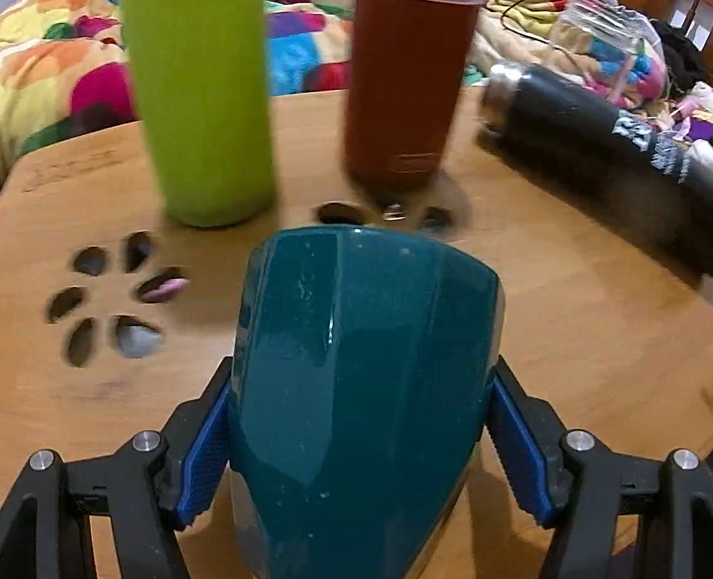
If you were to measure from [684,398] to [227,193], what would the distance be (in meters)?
0.257

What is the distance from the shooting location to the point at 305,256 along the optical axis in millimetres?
80

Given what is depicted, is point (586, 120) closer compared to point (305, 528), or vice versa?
point (305, 528)

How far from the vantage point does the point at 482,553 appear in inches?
4.41

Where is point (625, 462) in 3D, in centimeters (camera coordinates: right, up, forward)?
(5.9, -4.0, 6.6)

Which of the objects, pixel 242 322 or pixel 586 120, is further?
pixel 586 120

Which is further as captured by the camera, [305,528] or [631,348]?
[631,348]

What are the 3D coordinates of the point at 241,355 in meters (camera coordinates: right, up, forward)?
(-0.026, -0.015, 0.086)

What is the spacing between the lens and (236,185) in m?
0.170

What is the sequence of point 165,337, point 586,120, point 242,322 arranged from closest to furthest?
point 242,322 → point 165,337 → point 586,120

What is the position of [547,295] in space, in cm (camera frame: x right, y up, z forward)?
(9.5, -0.4, 17.9)

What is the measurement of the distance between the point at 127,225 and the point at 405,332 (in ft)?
0.583

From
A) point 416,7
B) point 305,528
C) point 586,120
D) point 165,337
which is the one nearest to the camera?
point 305,528

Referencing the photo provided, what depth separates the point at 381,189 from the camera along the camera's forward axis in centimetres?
21.0

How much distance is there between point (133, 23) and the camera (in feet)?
0.324

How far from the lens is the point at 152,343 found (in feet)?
0.488

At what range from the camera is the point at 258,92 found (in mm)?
145

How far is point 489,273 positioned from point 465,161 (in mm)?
175

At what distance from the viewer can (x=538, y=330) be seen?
16.7 centimetres

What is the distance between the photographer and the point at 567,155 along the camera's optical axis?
209 mm

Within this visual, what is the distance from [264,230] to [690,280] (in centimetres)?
28.0

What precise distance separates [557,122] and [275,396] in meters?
0.223

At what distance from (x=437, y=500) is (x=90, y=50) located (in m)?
0.557
